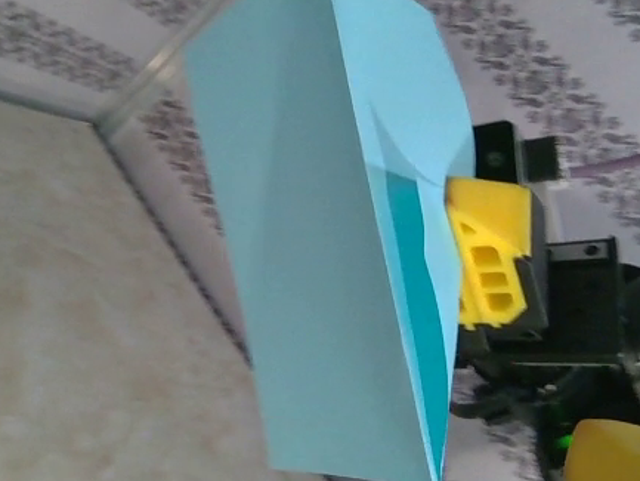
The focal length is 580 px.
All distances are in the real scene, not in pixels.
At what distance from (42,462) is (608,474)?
1.313ft

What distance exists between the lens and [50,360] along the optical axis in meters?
0.456

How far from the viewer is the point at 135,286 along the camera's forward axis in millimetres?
629

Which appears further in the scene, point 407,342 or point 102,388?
point 102,388

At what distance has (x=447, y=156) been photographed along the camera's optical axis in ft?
0.776

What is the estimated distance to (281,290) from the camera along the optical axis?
21.2 centimetres

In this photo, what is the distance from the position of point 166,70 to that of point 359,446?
0.750 m

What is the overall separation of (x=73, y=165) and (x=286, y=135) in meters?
0.558

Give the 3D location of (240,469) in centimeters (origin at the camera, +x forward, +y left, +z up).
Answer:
(57.0, 7.9, -22.6)

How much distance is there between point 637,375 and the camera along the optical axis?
317 mm

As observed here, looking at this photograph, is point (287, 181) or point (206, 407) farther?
point (206, 407)

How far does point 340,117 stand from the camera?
0.193 m

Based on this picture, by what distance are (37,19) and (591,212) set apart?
655 mm

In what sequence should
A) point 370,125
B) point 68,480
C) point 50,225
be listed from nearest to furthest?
point 370,125, point 68,480, point 50,225

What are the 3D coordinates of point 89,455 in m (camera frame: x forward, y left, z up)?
(0.428, 0.175, -0.162)

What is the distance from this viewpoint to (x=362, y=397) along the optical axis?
0.187m

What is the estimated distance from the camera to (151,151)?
0.847 metres

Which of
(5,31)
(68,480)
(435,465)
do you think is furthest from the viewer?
(5,31)

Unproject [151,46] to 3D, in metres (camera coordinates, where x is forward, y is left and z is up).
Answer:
(0.798, 0.237, 0.273)

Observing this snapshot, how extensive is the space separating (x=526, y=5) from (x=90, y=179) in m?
0.557

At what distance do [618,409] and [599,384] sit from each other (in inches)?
0.64

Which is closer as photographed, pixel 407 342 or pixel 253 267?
pixel 407 342

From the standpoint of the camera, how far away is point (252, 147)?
223mm
